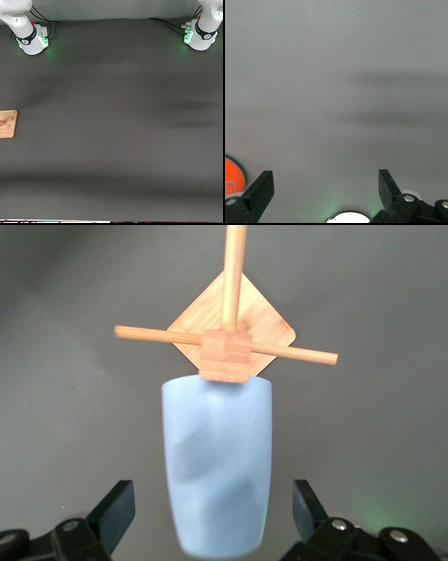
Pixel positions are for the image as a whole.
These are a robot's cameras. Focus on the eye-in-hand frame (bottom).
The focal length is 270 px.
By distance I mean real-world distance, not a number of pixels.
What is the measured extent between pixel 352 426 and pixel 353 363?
0.384 feet

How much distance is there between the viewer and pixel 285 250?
42.7 centimetres

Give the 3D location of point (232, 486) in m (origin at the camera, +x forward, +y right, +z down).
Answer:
(0.152, 0.003, 0.052)

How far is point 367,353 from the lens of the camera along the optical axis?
465mm

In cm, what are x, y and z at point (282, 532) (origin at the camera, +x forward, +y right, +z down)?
(55.4, 11.6, 28.5)

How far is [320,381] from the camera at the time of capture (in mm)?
478

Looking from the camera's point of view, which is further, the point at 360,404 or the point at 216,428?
the point at 360,404

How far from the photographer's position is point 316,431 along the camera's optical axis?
50.0 centimetres

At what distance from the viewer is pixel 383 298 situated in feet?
1.453

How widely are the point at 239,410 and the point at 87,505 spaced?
0.533 m

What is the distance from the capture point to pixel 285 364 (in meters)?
0.471

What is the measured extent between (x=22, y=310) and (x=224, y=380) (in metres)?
0.479

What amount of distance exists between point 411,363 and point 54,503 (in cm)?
72.9

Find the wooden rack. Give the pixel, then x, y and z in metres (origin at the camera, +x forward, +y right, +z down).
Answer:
(227, 344), at (0.145, 0.001, -0.027)

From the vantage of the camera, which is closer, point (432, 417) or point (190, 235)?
point (190, 235)

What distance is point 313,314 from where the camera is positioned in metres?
0.450

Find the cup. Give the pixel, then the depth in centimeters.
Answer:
(218, 464), 15.0 centimeters

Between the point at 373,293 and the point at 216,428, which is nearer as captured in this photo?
the point at 216,428

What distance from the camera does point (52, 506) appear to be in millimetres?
546
